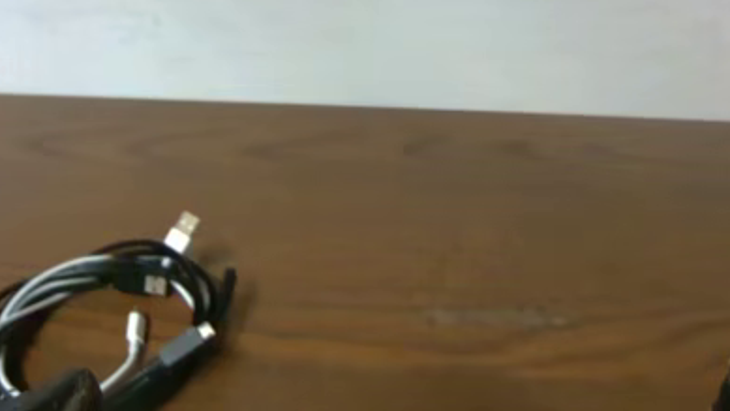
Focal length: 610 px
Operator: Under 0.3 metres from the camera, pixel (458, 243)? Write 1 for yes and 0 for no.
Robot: 0
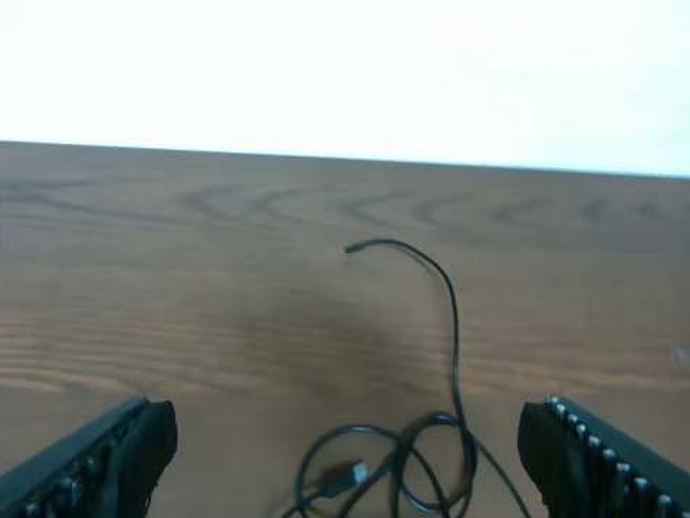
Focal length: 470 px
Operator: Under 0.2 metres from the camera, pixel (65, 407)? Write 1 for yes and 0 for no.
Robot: 0
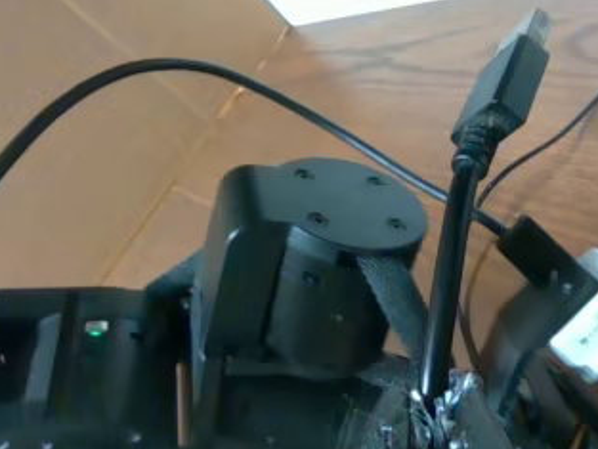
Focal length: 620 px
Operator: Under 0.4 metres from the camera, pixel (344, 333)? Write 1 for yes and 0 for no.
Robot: 1
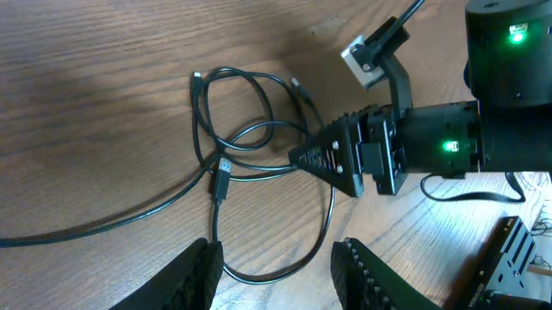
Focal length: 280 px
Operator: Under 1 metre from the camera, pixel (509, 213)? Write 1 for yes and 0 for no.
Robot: 1
